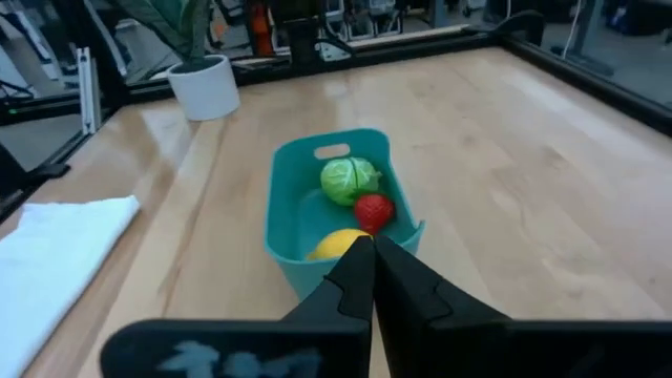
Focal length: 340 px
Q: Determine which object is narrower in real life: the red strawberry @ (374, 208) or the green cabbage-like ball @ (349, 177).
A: The red strawberry.
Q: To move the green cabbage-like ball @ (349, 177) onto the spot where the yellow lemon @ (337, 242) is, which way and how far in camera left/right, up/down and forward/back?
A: Left by 1.0 centimeters / down by 4.5 centimeters / back by 6.4 centimeters.
